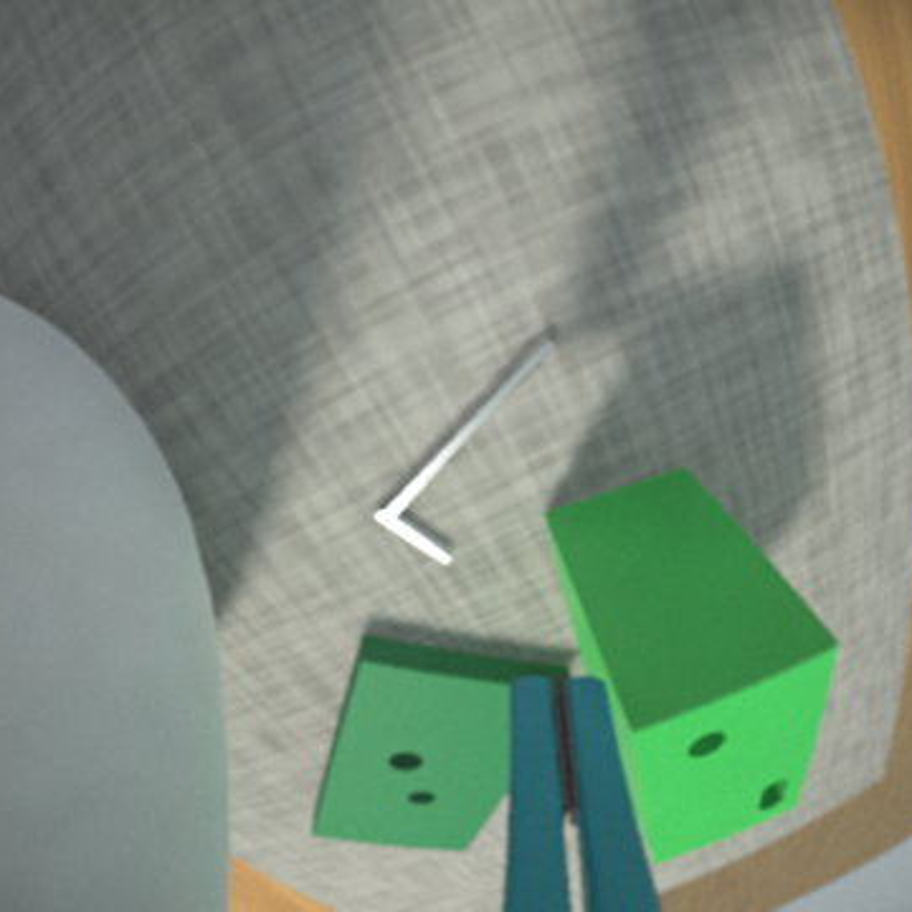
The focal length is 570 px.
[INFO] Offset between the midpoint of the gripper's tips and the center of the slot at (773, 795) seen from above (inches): 2.4 inches
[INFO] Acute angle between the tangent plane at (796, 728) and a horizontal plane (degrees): 0°
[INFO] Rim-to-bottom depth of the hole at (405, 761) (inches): 0.3 inches
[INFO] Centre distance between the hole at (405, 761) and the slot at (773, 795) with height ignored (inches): 3.5 inches
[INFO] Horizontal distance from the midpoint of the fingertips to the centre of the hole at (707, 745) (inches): 1.0 inches
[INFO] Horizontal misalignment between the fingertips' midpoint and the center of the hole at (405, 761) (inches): 3.3 inches
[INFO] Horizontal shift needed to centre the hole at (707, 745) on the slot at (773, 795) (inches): 1.5 inches
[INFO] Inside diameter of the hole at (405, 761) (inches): 0.4 inches
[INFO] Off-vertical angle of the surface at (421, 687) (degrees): 90°
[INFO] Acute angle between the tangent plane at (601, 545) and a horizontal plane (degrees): 90°
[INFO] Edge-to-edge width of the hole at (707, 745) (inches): 0.3 inches
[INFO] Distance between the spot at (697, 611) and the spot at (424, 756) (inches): 4.1 inches
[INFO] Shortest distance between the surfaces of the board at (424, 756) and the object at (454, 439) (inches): 1.1 inches
